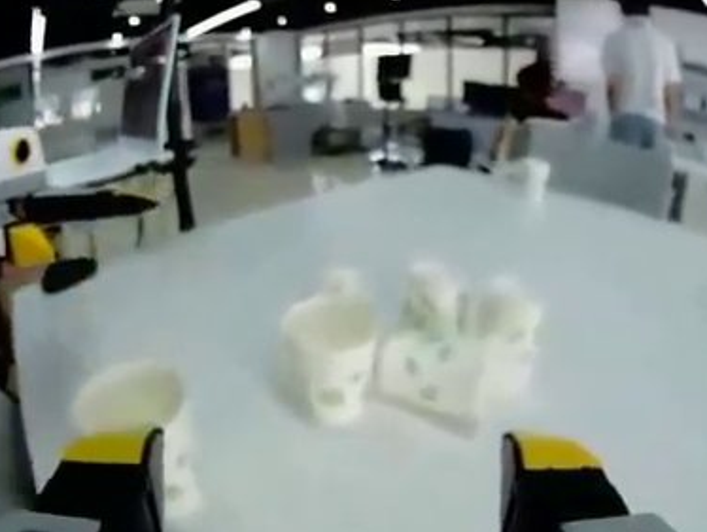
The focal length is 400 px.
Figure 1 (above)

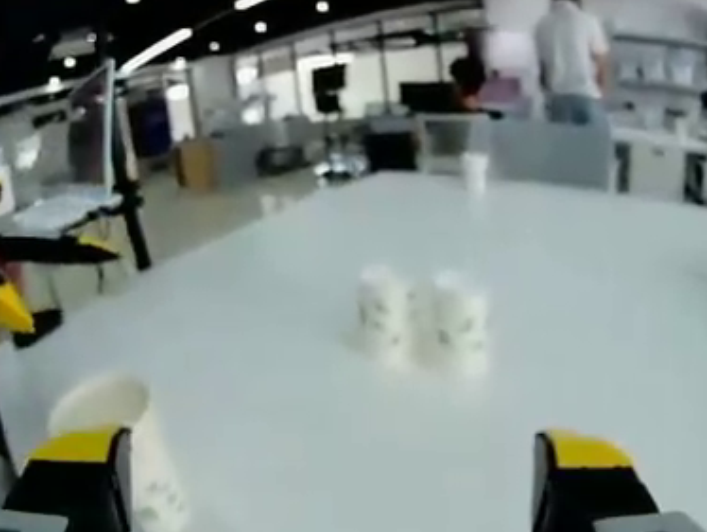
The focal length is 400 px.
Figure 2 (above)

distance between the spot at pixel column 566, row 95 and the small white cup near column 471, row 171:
152 cm.
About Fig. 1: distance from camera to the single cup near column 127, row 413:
20 cm.
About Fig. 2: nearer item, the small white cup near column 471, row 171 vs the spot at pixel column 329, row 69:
The small white cup near column 471, row 171.
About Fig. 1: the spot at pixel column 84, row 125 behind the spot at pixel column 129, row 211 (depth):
437 cm.
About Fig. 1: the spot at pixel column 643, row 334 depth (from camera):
38 cm.
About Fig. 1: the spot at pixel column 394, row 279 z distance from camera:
53 cm.
